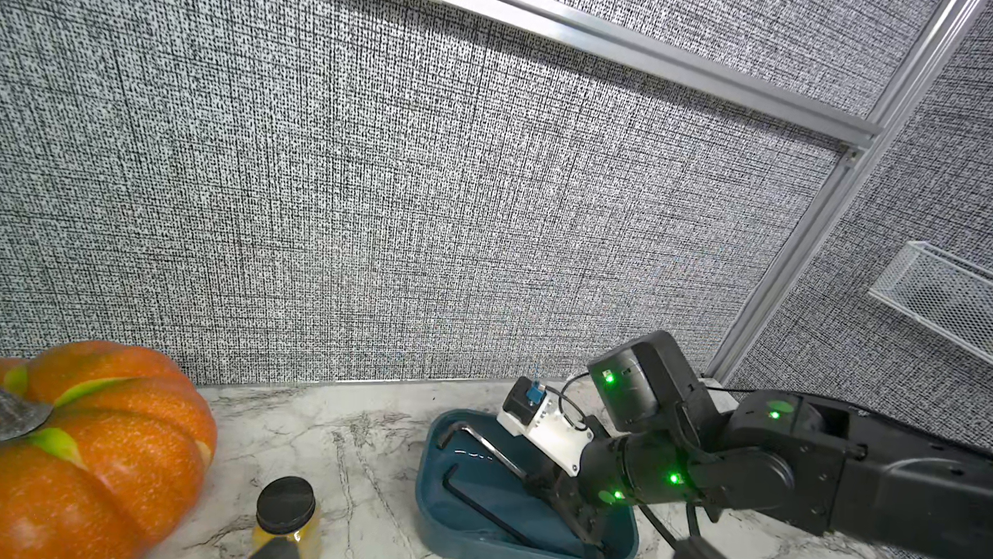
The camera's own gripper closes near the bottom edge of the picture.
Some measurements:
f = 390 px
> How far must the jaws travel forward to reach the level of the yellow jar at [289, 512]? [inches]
~6.1 in.
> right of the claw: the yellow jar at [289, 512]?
No.
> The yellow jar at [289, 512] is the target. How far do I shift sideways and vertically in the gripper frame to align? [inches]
Left by 5.9 in, down by 6.7 in.
